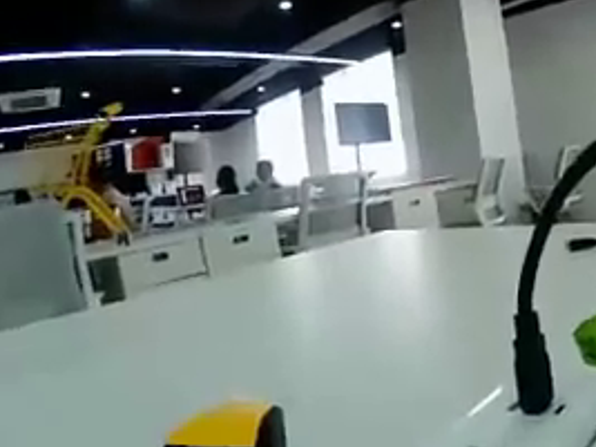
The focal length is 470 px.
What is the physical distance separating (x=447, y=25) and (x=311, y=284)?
394.1cm

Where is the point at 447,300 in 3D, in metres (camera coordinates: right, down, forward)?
(0.125, 0.067, 0.384)

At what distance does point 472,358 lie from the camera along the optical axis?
253mm

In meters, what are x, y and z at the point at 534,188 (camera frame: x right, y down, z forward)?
(2.443, -0.354, 4.444)

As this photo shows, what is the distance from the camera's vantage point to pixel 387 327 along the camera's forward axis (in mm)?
348

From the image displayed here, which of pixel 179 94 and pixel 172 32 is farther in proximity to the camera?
pixel 179 94

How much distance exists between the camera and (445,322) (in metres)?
0.329

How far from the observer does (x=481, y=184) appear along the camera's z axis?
10.059ft

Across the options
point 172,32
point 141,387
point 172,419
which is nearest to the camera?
point 172,419

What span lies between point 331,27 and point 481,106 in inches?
90.93

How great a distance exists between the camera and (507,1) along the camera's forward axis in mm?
4330

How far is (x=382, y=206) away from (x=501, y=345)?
8.354 feet

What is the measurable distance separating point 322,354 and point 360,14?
17.272 feet

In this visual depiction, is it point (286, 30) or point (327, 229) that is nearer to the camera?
point (327, 229)

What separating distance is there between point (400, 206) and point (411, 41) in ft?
7.306

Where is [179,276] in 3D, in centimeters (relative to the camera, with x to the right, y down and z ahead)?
(-53.8, 22.7, 204.2)

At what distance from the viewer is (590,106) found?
13.126 ft

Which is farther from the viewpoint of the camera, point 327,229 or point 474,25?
point 474,25

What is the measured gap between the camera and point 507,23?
4.704 m

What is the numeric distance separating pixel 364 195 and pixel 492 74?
221.3 centimetres

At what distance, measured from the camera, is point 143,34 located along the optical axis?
15.597 ft

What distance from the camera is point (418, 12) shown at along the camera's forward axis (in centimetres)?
408.6

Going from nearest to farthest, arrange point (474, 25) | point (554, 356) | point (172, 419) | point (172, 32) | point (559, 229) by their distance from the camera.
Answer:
point (554, 356) < point (172, 419) < point (559, 229) < point (474, 25) < point (172, 32)
